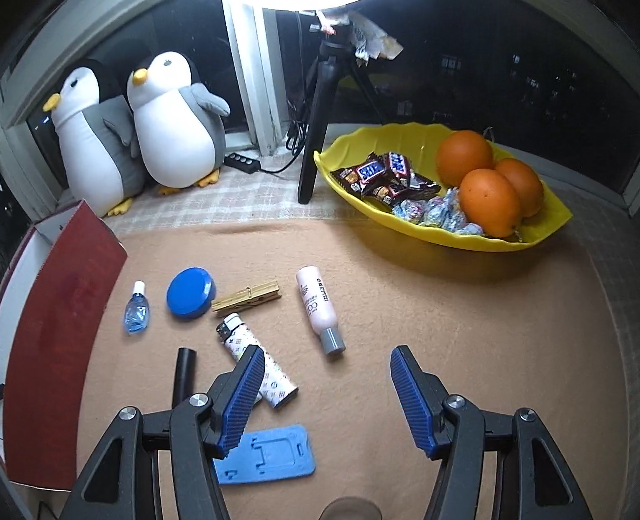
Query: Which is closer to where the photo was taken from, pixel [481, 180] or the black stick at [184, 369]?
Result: the black stick at [184, 369]
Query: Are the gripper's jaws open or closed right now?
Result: They are open.
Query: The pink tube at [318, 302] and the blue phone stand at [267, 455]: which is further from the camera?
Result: the pink tube
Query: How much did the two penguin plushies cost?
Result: The photo can't tell me what the penguins cost.
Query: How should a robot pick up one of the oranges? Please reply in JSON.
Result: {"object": "orange", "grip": "gentle, around the middle from above", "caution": "avoid squeezing hard or tipping what it rests in"}
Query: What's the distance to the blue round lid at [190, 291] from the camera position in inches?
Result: about 8.4 inches
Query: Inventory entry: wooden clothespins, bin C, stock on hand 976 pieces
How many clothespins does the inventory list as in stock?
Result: 976 pieces
